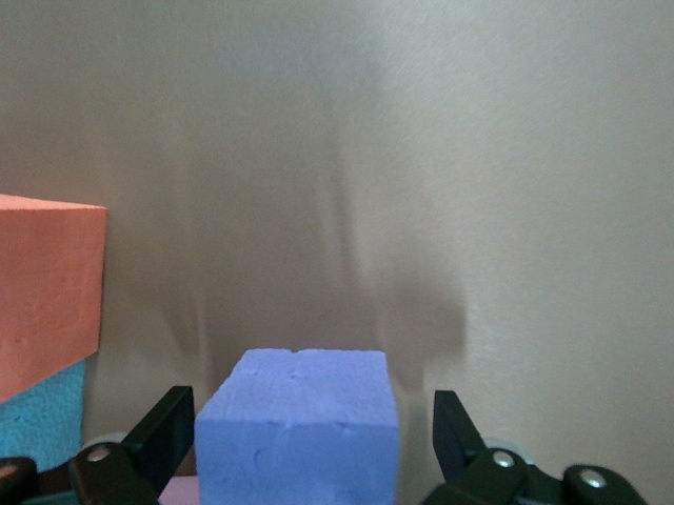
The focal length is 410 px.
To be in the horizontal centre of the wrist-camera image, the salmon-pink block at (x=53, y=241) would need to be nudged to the right.
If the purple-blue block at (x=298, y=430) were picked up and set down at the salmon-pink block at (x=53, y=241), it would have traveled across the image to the left.
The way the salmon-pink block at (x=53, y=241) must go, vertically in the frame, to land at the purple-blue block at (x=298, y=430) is down.
